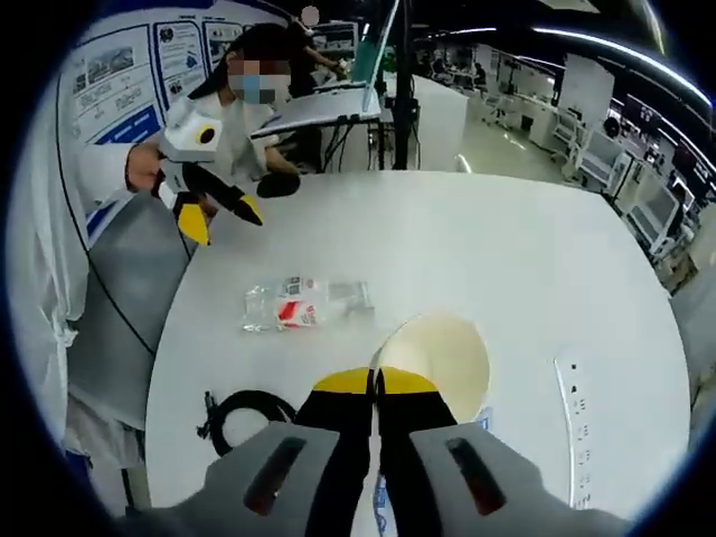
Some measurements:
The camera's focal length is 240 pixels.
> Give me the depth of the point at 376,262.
approximately 0.340 metres
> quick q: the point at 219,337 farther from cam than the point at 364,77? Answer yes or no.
no
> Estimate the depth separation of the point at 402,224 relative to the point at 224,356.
approximately 0.154 metres
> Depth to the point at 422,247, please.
approximately 0.358 metres
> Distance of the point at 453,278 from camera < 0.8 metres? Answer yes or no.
yes
